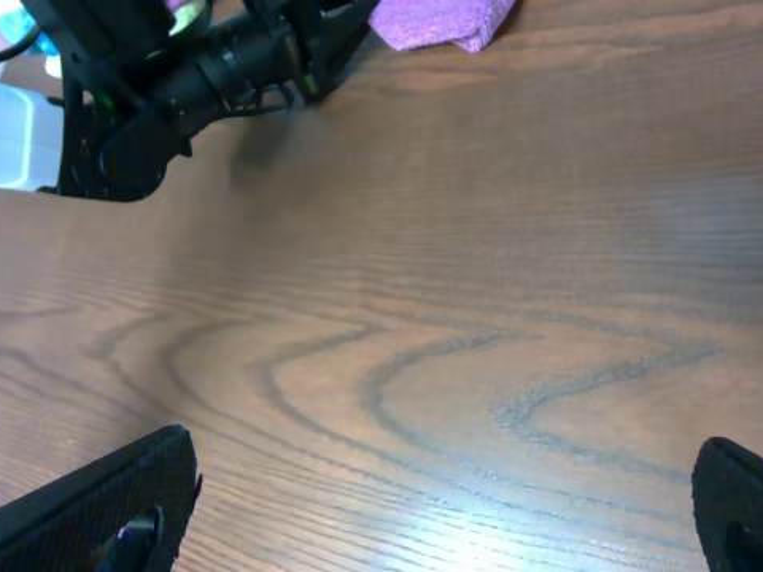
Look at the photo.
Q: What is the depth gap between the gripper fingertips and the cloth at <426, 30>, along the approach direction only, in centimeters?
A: Approx. 34.7 cm.
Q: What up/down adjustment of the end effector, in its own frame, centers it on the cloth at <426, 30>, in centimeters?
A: 8.4 cm up.
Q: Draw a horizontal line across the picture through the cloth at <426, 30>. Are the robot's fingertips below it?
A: Yes.
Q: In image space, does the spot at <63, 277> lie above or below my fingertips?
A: Above.
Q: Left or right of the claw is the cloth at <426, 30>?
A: left
